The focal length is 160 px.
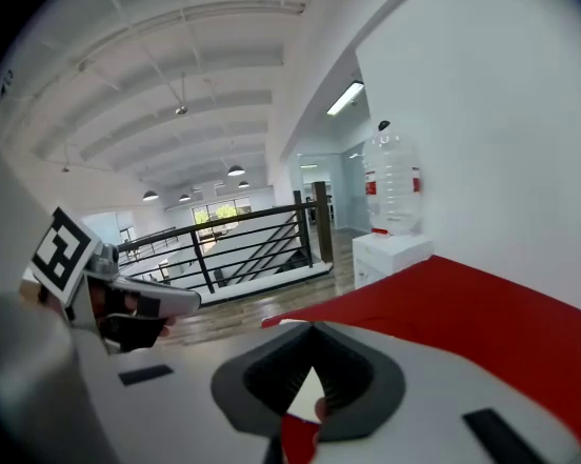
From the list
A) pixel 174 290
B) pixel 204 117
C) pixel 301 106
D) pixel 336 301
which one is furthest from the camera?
pixel 204 117

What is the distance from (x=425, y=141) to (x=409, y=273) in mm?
589

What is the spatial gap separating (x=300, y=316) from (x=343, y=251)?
8.933 feet

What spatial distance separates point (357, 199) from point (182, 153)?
6.18 meters

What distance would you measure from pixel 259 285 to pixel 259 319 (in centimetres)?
63.5

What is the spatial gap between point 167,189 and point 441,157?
7779 millimetres

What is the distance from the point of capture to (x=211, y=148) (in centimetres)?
529.6

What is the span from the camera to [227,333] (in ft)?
4.57

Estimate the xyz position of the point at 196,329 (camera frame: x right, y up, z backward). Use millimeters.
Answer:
(-1089, -1068, -1491)

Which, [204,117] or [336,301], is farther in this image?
[204,117]

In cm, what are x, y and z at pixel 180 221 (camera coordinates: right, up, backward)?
(-444.3, 47.5, -588.9)

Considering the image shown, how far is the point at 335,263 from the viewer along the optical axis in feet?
8.27

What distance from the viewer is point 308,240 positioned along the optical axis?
7.273ft

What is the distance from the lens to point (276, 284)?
6.803ft

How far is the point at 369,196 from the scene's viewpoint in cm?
65.2

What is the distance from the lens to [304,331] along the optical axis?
89mm

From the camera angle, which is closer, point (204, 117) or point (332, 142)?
point (204, 117)

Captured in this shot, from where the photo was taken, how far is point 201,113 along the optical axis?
11.284 feet

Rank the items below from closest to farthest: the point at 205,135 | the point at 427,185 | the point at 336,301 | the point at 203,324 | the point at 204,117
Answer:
the point at 336,301
the point at 427,185
the point at 203,324
the point at 204,117
the point at 205,135

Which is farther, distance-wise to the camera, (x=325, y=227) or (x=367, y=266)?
(x=325, y=227)

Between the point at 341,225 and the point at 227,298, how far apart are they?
4.16 metres

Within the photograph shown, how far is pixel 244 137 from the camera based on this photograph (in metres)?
5.03

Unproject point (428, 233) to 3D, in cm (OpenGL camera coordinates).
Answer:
(64.3, 0.6, -58.3)
